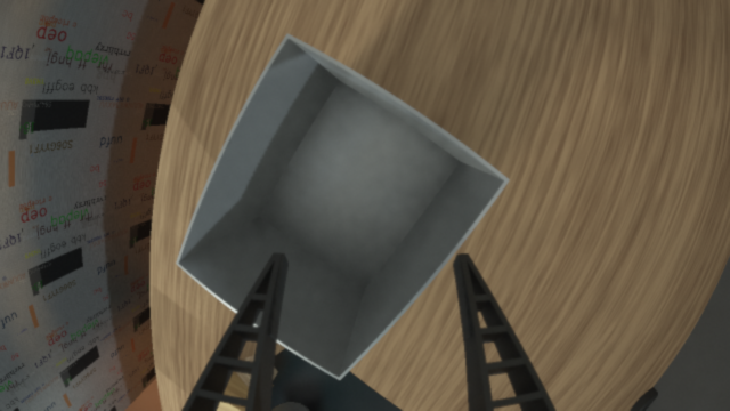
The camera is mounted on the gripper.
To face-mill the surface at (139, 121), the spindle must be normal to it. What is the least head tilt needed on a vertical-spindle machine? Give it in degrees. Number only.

90

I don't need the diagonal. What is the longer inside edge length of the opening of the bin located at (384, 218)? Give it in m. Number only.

0.144

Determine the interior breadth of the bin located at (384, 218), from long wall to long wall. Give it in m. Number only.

0.120

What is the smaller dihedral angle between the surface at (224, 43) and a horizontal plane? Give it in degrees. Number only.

0

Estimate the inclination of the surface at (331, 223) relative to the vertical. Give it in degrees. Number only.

90

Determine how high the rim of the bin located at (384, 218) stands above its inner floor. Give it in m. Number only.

0.118

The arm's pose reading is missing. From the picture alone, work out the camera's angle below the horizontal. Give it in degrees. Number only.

76

